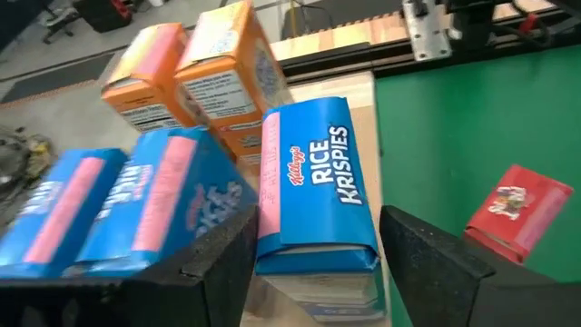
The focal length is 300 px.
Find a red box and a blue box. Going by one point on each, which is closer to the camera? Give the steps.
Red box: pixel (511, 221), depth ≈ 20.7 cm
Blue box: pixel (180, 190), depth ≈ 12.6 cm
Depths: 12.6 < 20.7
Answer: blue box
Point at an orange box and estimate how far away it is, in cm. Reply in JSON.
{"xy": [154, 104], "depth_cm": 20.1}
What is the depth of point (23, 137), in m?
2.476
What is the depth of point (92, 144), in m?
2.190
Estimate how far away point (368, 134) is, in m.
0.261
